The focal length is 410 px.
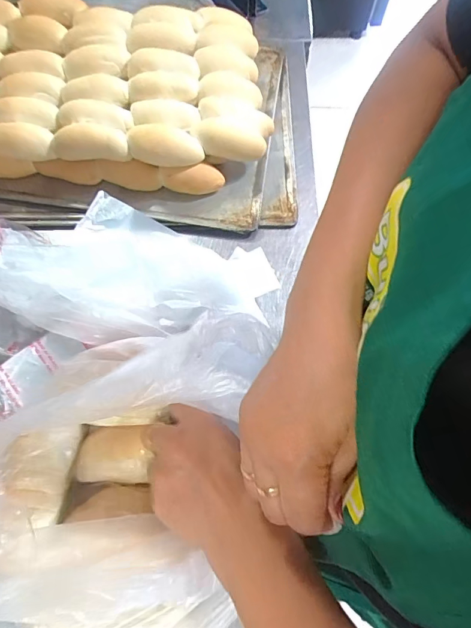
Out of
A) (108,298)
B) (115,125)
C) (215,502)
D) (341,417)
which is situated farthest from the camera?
(115,125)

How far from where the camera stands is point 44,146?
0.48 metres

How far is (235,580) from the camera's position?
9.46 inches

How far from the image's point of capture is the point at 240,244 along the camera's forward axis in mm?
506

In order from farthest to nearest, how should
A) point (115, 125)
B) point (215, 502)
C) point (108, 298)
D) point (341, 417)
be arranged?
point (115, 125)
point (108, 298)
point (215, 502)
point (341, 417)

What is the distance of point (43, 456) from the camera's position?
0.33m

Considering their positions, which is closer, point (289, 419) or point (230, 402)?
point (289, 419)

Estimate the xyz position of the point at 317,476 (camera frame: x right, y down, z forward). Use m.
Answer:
(0.039, 0.078, 0.196)

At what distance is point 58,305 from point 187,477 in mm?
253

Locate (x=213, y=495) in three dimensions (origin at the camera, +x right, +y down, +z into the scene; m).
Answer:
(-0.015, 0.120, 0.268)

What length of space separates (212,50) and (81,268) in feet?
1.07

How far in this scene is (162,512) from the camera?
284 millimetres

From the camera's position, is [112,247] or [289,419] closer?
[289,419]

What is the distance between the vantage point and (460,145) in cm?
17.1

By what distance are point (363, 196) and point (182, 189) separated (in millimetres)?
320

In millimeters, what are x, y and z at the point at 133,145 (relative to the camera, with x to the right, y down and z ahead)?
(-119, -197, 474)

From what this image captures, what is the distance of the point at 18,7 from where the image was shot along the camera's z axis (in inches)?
21.82

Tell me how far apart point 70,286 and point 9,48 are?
37.5 cm

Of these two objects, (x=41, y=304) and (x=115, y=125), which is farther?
(x=115, y=125)

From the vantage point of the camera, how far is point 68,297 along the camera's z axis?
0.42 m

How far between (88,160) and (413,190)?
0.42 m

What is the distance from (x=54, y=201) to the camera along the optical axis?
0.52 meters

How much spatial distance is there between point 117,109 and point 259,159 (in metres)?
0.18
